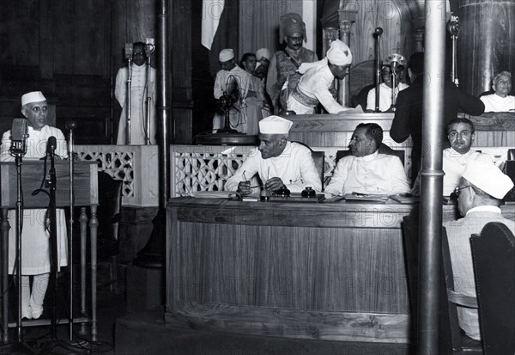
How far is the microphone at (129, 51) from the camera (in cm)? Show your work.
Edge pixels: (128, 43), (128, 58)
Actual span across the view ~ 21.2 cm
Apparent span = 58 - 43 = 15 px
Focal length ~ 760 px
Distance = focal length * actual span / apparent span = 760 * 21.2 / 15 = 1074.1 cm
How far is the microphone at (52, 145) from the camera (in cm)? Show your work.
Edge pixels: (50, 136), (52, 157)
Actual span across the view ~ 14.0 cm
Apparent span = sqrt((52 - 50)**2 + (157 - 136)**2) = 21 px
Distance = focal length * actual span / apparent span = 760 * 14.0 / 21 = 506.7 cm
